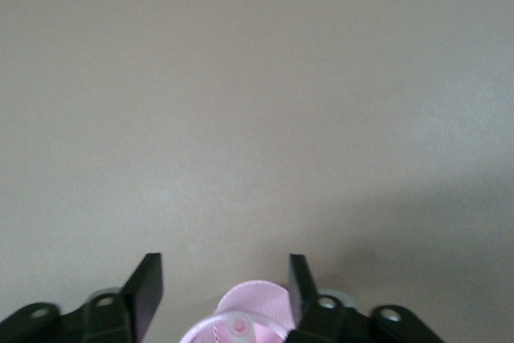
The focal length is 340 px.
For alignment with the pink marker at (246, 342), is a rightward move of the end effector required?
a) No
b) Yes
b
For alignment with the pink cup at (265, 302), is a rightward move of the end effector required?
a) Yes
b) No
a
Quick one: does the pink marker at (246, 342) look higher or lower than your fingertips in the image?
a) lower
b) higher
a
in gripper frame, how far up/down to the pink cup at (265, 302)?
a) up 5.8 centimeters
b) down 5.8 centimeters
b
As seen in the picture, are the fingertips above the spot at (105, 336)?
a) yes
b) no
a
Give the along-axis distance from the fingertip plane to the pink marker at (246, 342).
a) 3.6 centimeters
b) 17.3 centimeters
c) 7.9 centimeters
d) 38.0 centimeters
a
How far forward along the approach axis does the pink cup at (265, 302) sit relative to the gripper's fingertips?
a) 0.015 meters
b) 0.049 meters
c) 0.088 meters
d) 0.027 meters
c
